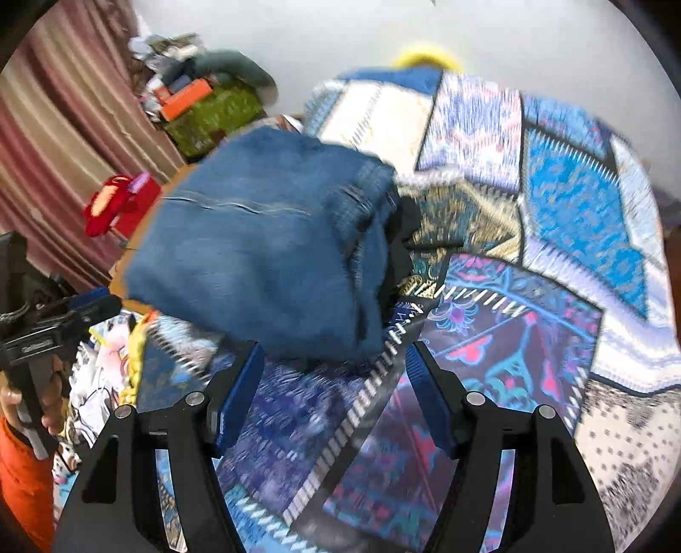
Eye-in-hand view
farther from viewpoint point x=123, y=169 vs point x=514, y=405: Point x=123, y=169
closer one (point x=497, y=249, the patchwork bedspread @ x=532, y=332): The patchwork bedspread @ x=532, y=332
true distance point x=202, y=264 to the patchwork bedspread @ x=532, y=332: 10 in
point x=212, y=217 vs point x=202, y=264 nearer camera: Point x=202, y=264
viewer distance to point x=198, y=206: 8 in
